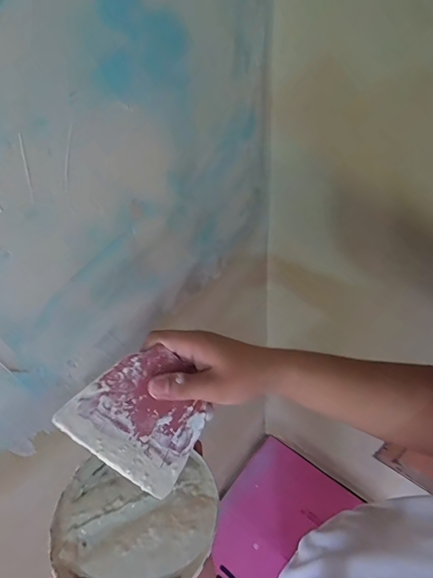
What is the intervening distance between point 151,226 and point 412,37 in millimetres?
355

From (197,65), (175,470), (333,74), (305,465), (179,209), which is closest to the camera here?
(175,470)

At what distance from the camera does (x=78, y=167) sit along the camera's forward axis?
34.6 centimetres

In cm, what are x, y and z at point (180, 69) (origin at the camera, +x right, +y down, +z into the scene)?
(-3.5, -21.7, 37.9)

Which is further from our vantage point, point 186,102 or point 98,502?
point 186,102

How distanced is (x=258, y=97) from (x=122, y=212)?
0.25m

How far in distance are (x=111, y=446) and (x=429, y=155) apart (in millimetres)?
655

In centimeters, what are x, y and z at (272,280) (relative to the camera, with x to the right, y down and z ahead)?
(11.4, -1.7, 78.1)

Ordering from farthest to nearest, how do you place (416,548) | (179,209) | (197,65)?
1. (179,209)
2. (197,65)
3. (416,548)

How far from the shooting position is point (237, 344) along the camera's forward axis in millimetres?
381

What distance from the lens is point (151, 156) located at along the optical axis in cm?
40.7

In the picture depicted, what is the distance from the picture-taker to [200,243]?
55.9 centimetres

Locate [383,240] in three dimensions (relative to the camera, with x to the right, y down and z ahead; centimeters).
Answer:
(25.8, -7.6, 59.4)

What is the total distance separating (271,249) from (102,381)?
47.6 cm

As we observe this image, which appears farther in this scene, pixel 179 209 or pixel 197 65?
pixel 179 209

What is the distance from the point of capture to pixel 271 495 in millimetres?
1337

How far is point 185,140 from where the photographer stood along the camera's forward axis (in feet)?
1.43

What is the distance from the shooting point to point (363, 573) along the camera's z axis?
33.0 cm

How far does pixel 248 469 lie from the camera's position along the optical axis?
4.529 feet

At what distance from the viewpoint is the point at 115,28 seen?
1.033 feet

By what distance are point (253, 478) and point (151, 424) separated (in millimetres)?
1168

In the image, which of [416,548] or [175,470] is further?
[175,470]

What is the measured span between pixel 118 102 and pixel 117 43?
0.151ft
